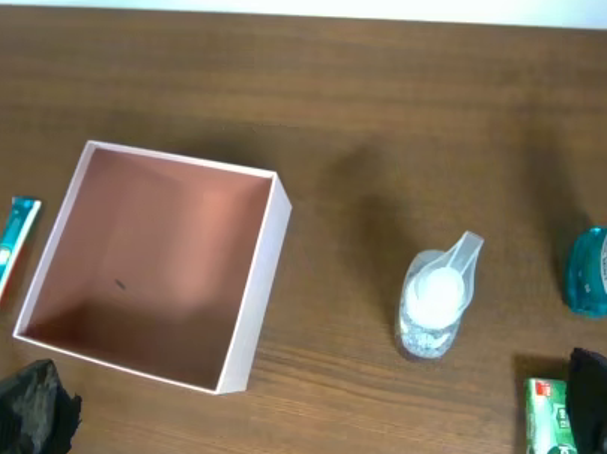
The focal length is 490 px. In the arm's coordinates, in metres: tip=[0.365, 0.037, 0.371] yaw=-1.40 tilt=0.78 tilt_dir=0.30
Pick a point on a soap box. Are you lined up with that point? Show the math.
Soap box: at (151, 285)
Going straight down, the gripper lands at: (347, 385)
Offset right in the image ≈ -0.201 m
Offset up in the image ≈ 0.096 m
Image right, in the arm's axes = (cos(yaw), sin(yaw)) = (cos(-1.40), sin(-1.40)) = (0.170, -0.985)
Image up, in the arm's axes = (-sin(yaw), cos(yaw)) = (0.985, 0.170)
Move = offset right × image right + offset up × image up = -0.201 × (0.170, -0.985) + 0.096 × (0.985, 0.170) = (0.060, 0.214) m
New position = tip + move = (0.365, 0.037) + (0.060, 0.214) = (0.425, 0.251) m
Length of the move = √(0.060² + 0.214²) = 0.222 m
Lined up (within 0.02 m)? 0.222 ≥ 0.02, so no
